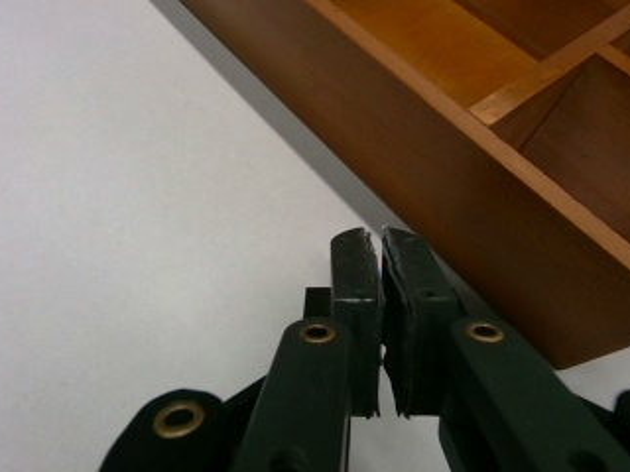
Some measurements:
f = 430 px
Input: please estimate depth for the surface at (x=132, y=252)
Measure in centimetres. Answer in JSON.
Output: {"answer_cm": 14.0}
Input: Depth of the surface at (x=390, y=272) from the viewer (centimetres)? Answer in JSON.
Output: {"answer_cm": 8.9}
Input: The surface at (x=369, y=126) vs the surface at (x=38, y=425): how much deeper into the scene is the first (centimetres)? Answer in JSON.
Output: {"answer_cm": 2.4}
Input: nearer the camera? the surface at (x=186, y=115) or the surface at (x=436, y=437)
Answer in JSON.
Output: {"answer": "surface at (x=436, y=437)"}
Input: How far is the surface at (x=132, y=252) from the surface at (x=369, y=126) (centimetres)? Answer in JSON.
Output: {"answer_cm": 8.6}
